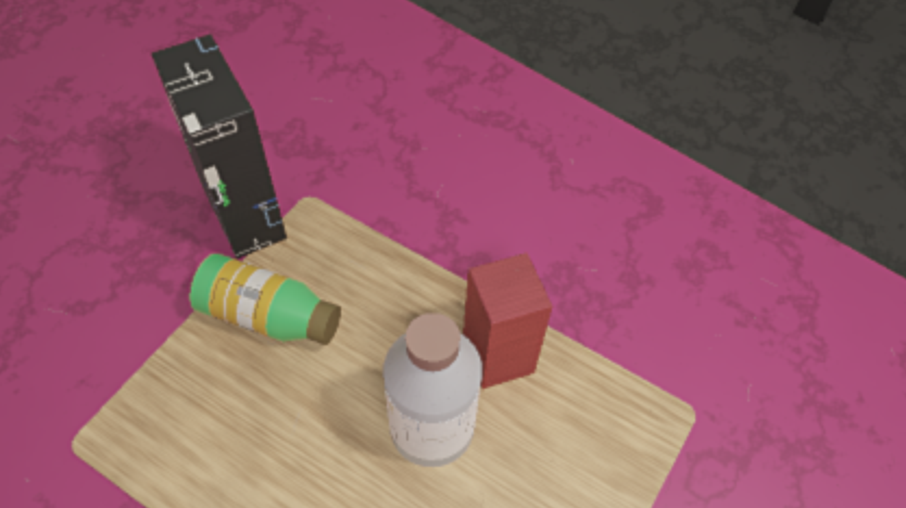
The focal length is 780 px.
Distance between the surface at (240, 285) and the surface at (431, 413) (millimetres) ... 183
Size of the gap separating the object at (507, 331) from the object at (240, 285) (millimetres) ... 89
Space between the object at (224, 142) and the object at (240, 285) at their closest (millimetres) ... 15
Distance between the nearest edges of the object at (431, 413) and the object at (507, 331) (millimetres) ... 16
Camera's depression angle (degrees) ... 56
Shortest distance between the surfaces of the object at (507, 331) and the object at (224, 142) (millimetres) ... 164
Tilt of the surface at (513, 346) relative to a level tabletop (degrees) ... 90
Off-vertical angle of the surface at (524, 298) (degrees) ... 89
